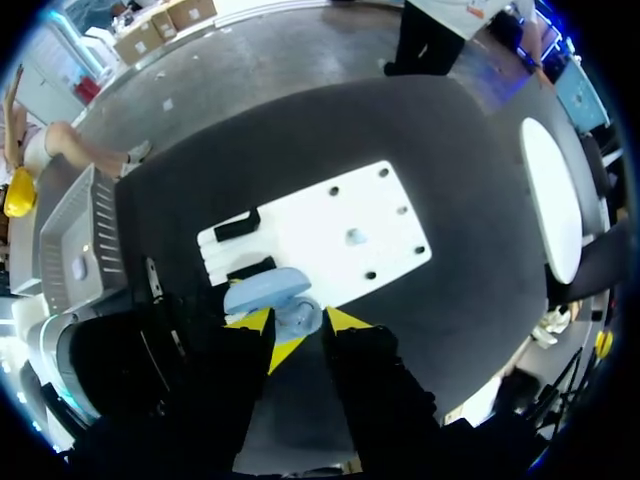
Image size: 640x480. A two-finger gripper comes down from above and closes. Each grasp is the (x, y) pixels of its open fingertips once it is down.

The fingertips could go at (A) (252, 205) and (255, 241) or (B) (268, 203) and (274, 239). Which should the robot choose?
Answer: A

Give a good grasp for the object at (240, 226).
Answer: [[236, 214], [247, 244]]

